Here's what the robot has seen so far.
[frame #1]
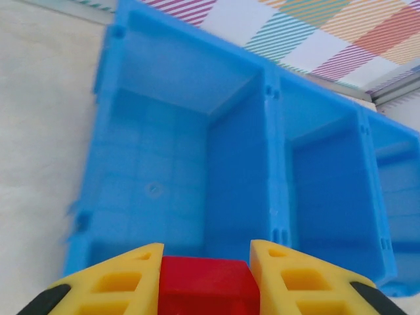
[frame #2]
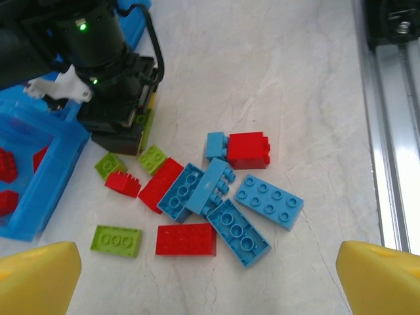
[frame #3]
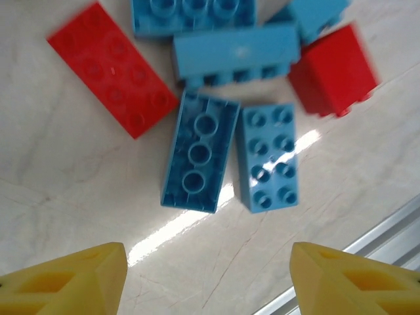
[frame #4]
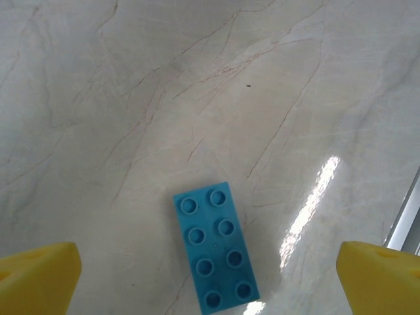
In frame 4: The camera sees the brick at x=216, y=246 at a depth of 13 cm.
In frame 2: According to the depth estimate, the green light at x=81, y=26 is 21 cm from the camera.
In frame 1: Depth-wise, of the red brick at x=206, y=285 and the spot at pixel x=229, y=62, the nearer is the red brick at x=206, y=285.
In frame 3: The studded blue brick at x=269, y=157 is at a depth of 15 cm.
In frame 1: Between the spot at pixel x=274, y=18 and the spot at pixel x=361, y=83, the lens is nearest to the spot at pixel x=274, y=18.
